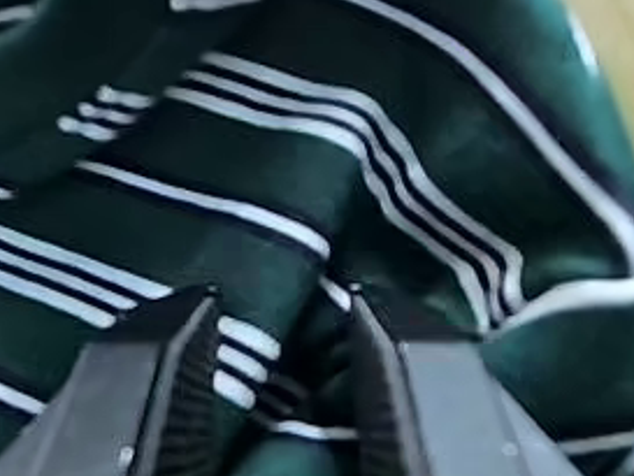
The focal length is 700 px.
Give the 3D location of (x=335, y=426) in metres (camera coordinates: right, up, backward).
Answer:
(0.003, -0.028, -0.106)

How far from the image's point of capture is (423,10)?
0.102m

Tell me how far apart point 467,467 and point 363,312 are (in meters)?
0.027

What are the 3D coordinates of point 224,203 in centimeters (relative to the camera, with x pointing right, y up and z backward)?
(-1.5, 0.6, -11.3)

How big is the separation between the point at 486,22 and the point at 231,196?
0.152 ft

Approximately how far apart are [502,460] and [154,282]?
0.070 m

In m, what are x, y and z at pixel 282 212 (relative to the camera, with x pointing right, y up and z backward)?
(-0.006, 0.004, -0.110)

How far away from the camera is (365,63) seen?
0.352 ft

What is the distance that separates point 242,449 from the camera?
0.348 feet

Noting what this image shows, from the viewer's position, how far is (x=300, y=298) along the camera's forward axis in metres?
0.107

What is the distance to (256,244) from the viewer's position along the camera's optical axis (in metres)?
0.110

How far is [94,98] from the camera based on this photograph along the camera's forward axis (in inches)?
4.57

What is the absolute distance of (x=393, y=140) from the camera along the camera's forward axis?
0.106m

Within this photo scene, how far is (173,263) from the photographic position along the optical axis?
0.116 meters

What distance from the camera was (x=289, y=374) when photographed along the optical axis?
11.0cm
